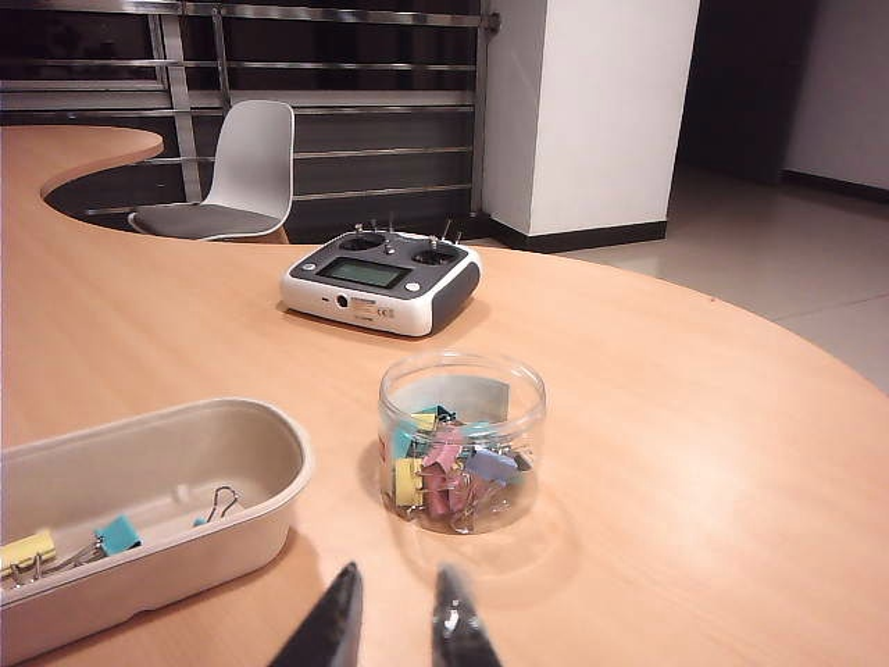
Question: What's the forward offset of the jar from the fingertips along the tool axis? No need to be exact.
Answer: About 19 cm.

